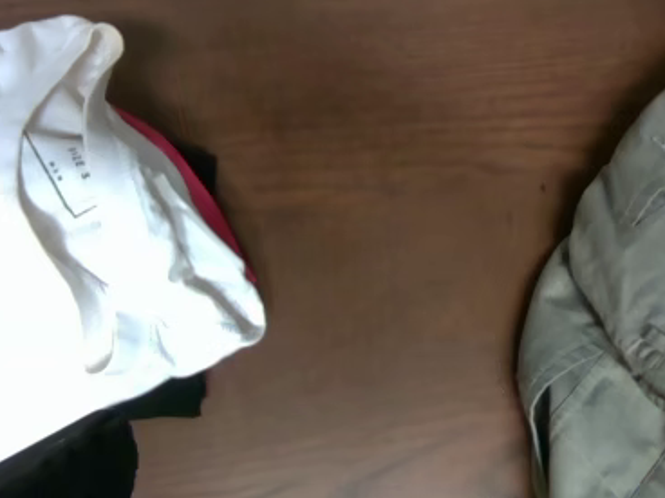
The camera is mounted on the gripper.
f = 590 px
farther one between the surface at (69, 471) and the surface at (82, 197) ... The surface at (82, 197).
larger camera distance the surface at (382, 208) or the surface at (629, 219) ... The surface at (382, 208).
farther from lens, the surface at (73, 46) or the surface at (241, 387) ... The surface at (241, 387).
